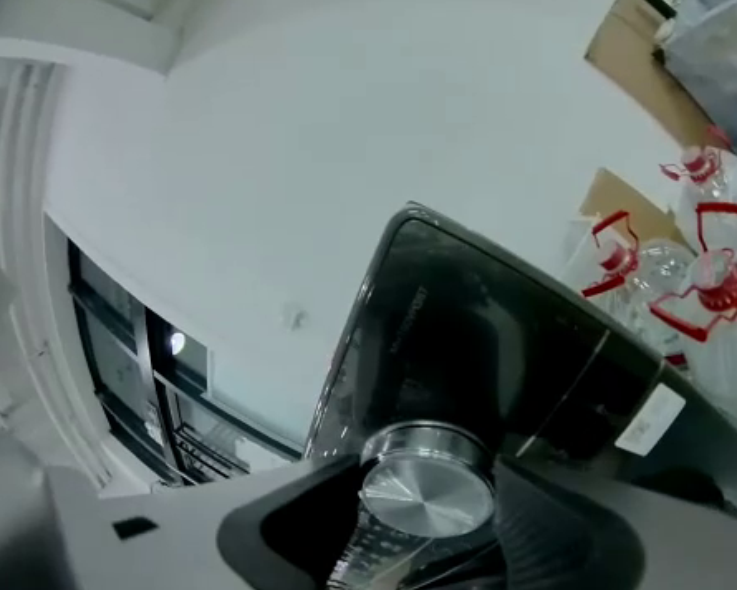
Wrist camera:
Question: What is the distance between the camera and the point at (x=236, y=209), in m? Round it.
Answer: About 0.97m.

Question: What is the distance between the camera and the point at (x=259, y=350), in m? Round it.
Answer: About 1.12m.

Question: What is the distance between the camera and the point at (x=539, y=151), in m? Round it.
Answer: About 0.64m.

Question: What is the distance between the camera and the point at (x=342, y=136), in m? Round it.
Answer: About 0.80m.

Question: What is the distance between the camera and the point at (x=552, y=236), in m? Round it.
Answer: About 0.68m.

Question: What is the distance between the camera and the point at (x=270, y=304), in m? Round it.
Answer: About 1.03m.

